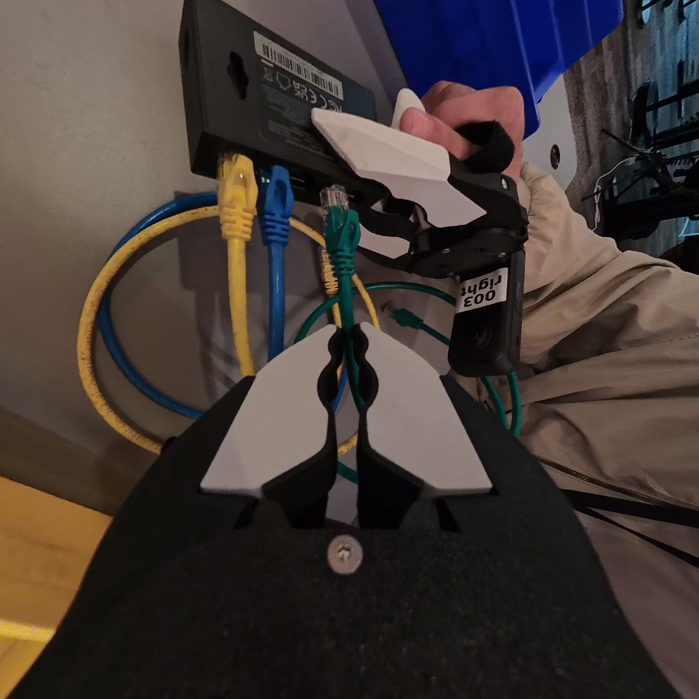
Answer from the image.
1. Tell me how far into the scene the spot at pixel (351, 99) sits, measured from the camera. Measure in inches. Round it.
Around 5 in
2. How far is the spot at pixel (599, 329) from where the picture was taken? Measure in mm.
Around 401 mm
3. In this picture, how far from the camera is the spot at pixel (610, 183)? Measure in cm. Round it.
Around 235 cm
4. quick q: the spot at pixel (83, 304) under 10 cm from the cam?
No
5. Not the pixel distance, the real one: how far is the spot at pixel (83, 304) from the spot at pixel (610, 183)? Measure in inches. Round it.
Around 133 in
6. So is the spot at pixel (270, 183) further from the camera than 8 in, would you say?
No
